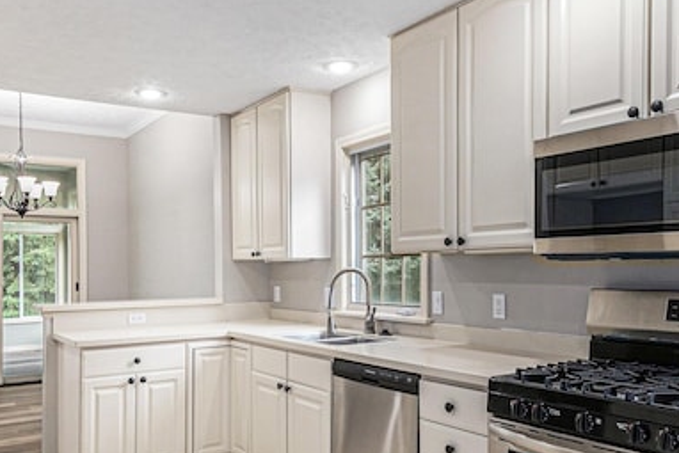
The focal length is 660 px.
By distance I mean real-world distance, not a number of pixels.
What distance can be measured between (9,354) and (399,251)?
18.2ft

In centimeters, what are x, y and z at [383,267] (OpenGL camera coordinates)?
(26, -25, -394)

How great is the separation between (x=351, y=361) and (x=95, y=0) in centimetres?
193

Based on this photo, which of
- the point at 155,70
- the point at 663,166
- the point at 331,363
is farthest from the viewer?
the point at 155,70

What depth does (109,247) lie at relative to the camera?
7.57m

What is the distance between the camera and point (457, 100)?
283cm

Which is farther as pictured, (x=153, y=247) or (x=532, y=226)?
(x=153, y=247)

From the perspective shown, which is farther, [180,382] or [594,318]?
[180,382]

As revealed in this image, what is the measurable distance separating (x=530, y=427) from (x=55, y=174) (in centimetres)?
668

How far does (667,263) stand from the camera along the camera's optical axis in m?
2.34

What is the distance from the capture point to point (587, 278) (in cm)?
261

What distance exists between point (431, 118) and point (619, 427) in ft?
5.25

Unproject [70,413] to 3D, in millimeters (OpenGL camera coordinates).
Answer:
(-1523, -1057, -3672)

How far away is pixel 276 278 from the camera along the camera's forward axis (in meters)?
4.92

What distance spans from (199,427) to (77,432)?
0.70m

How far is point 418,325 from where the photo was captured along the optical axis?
3481 mm

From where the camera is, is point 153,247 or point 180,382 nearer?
point 180,382

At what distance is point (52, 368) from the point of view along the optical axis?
403cm

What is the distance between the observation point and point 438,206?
292 cm

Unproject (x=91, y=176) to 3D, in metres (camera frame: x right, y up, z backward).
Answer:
(-2.84, 0.57, -7.52)

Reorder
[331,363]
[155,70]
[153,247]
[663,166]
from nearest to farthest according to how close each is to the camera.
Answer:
[663,166] → [331,363] → [155,70] → [153,247]

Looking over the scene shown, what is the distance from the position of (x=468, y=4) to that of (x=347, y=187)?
64.2 inches

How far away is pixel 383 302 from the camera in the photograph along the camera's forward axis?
12.9 ft
